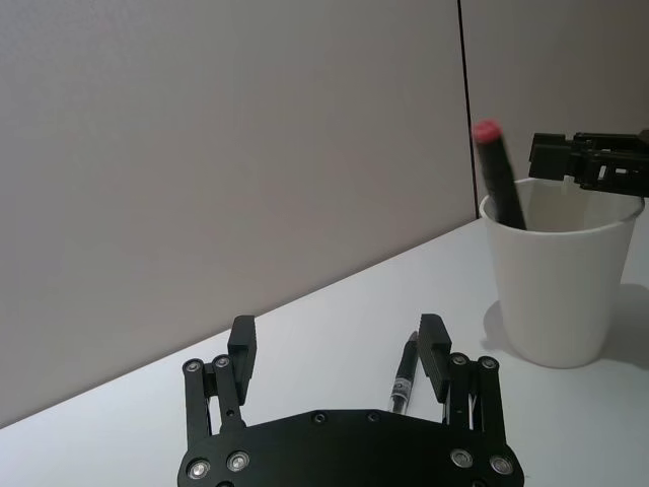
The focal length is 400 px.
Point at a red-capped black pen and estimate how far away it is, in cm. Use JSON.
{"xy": [498, 169], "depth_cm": 23.5}
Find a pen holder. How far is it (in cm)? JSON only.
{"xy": [555, 276], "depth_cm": 22.9}
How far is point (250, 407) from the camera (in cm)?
31.3
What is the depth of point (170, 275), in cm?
37.8
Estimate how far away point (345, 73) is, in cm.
38.5
